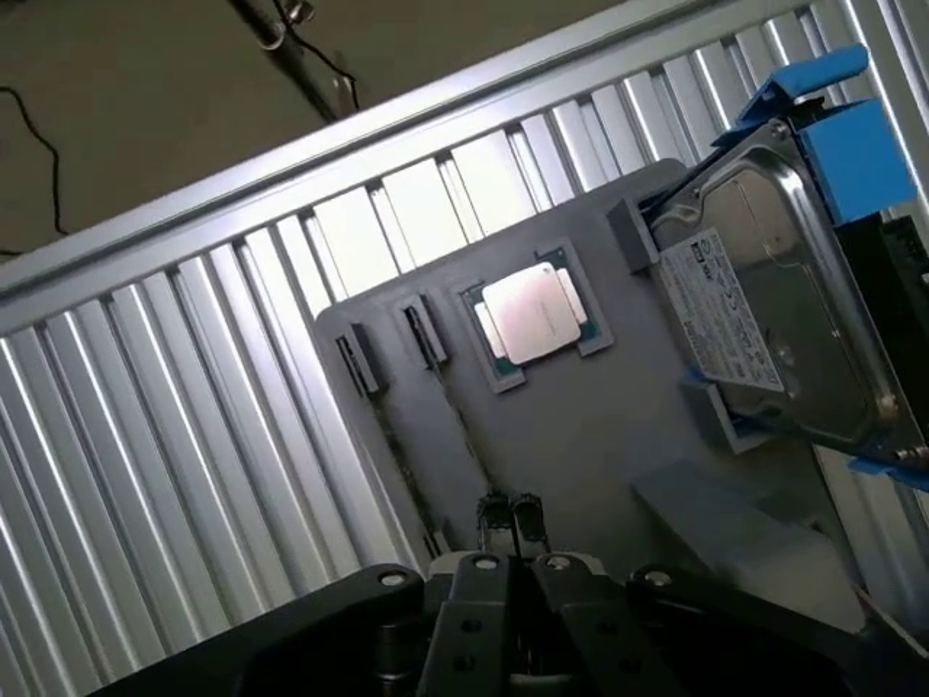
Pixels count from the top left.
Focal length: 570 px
### Which direction would be a mistaken instruction for sliding from the square silver processor over to the hard drive in this image, left or right?
left

### Which way, left or right in the image, would the hard drive be shoved if the square silver processor were pushed straight into it?
right

### Suppose the hard drive and the square silver processor traded spots. Would the hard drive then be farther from the camera than the square silver processor?
yes

